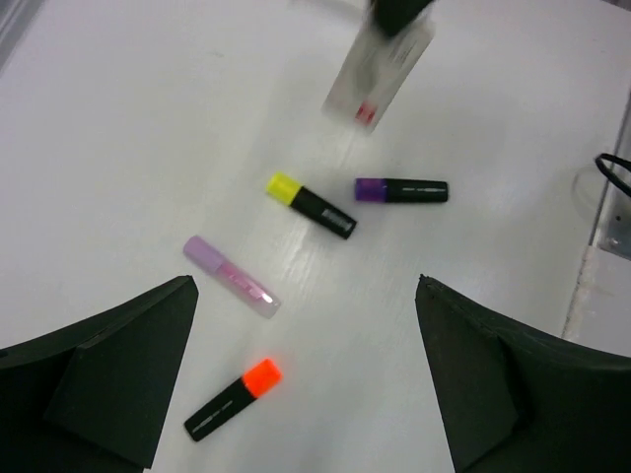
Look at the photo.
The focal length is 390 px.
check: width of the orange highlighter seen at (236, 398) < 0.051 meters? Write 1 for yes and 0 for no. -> 1
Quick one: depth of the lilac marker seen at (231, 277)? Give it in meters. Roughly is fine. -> approximately 0.40 meters
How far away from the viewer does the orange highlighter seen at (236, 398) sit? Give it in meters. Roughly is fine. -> approximately 0.38 meters
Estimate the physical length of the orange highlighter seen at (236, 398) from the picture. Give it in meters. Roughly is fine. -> approximately 0.11 meters
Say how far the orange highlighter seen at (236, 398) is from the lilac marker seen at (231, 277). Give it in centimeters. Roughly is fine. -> approximately 12 centimeters
